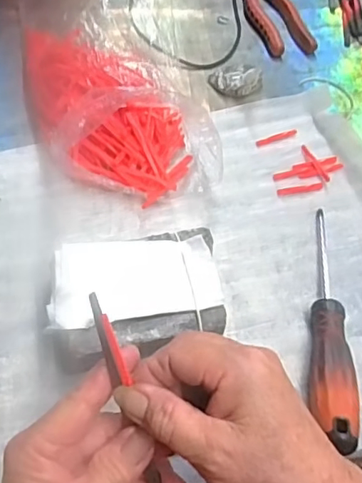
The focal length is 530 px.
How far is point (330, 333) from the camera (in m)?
0.393
